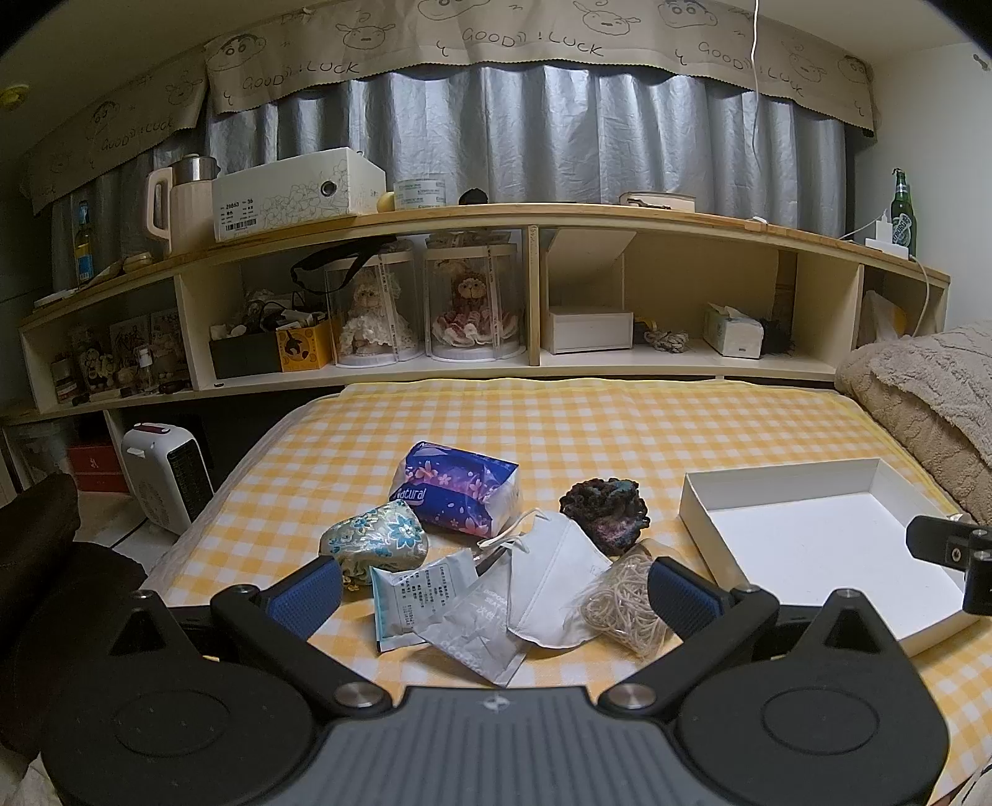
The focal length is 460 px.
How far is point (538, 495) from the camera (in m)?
0.515
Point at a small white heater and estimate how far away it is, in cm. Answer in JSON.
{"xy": [163, 460], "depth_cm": 67.7}
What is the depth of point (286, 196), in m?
0.616
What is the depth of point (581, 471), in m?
0.556
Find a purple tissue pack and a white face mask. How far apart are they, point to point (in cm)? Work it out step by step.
Purple tissue pack: at (463, 491), depth ≈ 44.9 cm
White face mask: at (556, 561), depth ≈ 38.5 cm
Difference in the image plane ≈ 9.9 cm
Depth difference = 44.9 − 38.5 = 6.4 cm
Straight-line distance = √(difference in the image plane² + depth difference²) = √(9.9² + 6.4²) = 11.8 cm
